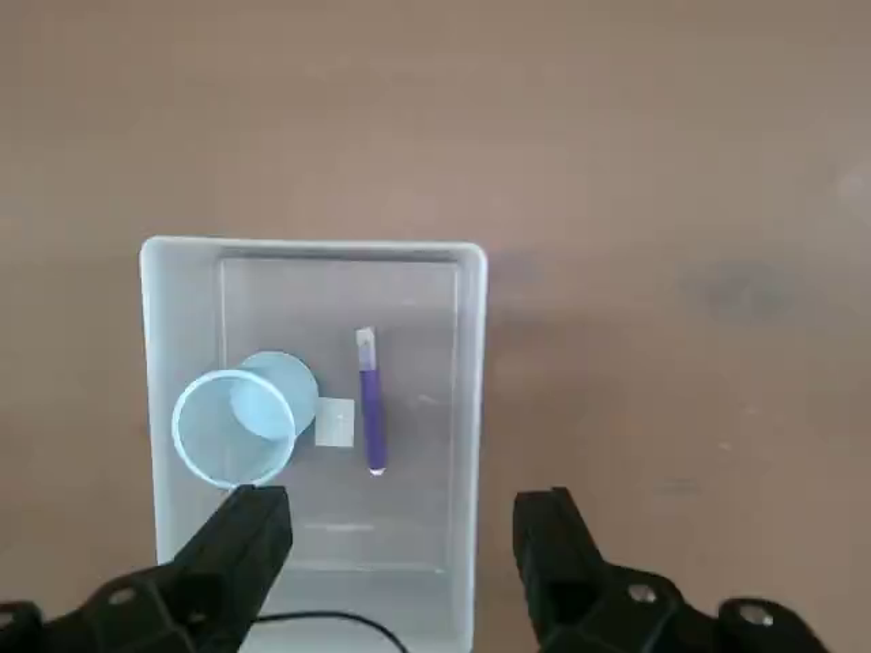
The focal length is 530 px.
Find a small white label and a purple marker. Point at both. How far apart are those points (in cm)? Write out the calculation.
Small white label: pixel (334, 421), depth ~ 48.2 cm
Purple marker: pixel (370, 380), depth ~ 47.4 cm
Difference across the image ~ 5.2 cm
Depth difference = 48.2 - 47.4 = 0.8 cm
Distance = sqrt(difference across the image**2 + depth difference**2) = sqrt(5.2**2 + 0.8**2) = 5.3 cm
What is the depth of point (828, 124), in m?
0.453
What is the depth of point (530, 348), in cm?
47.7
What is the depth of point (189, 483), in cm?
42.6
